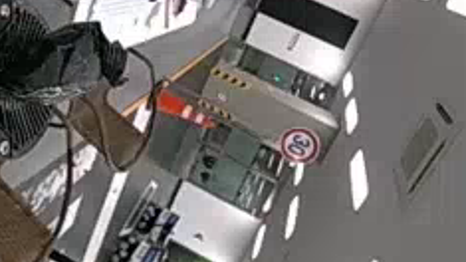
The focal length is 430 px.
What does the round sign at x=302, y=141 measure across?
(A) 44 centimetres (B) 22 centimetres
A
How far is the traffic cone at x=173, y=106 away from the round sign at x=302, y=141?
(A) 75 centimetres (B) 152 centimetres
B
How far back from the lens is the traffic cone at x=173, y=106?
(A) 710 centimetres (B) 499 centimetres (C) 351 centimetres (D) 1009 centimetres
B
